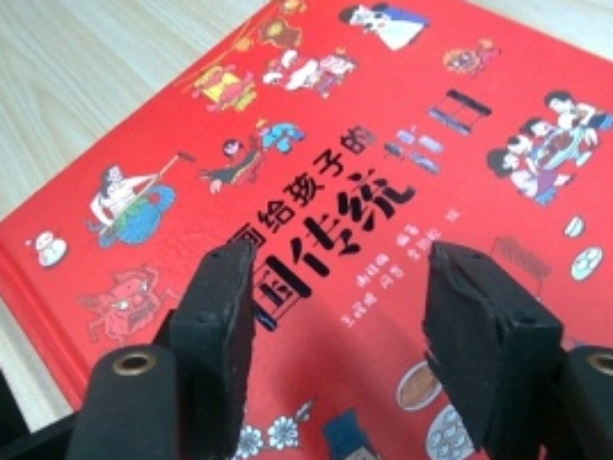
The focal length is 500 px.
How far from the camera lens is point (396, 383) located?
0.11m

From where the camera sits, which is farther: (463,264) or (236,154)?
(236,154)

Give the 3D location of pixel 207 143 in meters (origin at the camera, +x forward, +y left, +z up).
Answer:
(0.161, 0.032, 0.028)

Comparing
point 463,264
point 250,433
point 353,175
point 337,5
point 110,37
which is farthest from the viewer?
point 110,37

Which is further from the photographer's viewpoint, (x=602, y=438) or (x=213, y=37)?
(x=213, y=37)

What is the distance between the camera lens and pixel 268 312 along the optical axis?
0.419ft

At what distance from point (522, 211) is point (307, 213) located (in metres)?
0.06

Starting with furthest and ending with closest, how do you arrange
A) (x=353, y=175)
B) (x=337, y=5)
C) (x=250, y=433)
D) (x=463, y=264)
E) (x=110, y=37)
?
(x=110, y=37), (x=337, y=5), (x=353, y=175), (x=250, y=433), (x=463, y=264)

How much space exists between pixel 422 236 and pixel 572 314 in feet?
0.13

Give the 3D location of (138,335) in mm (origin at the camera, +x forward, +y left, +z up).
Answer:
(132, 45, -28)

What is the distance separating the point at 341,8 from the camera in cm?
17.9

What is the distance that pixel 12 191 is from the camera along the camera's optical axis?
210mm

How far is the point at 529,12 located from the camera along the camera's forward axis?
0.21m

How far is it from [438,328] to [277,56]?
0.12m

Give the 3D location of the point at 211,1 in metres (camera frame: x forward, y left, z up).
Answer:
(0.256, 0.049, 0.117)

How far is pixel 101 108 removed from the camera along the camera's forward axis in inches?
8.98

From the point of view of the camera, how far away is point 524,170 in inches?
5.24

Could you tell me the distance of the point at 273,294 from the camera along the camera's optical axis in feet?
0.43

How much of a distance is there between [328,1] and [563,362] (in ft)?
0.51

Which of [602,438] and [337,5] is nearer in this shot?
[602,438]

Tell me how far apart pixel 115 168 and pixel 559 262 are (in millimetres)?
135

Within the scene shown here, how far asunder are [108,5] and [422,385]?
26.1 cm

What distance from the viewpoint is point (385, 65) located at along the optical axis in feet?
0.53
